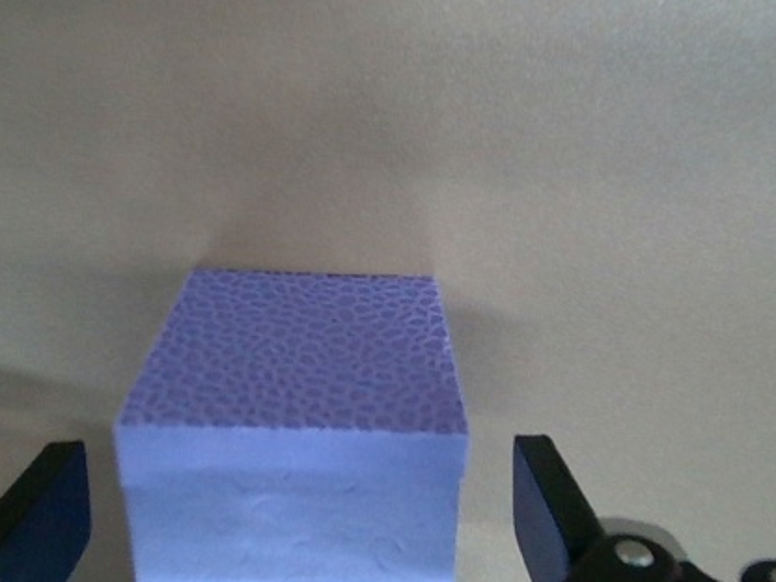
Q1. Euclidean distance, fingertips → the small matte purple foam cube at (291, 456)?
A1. The gap between the jaw tips and the small matte purple foam cube at (291, 456) is about 5 cm.

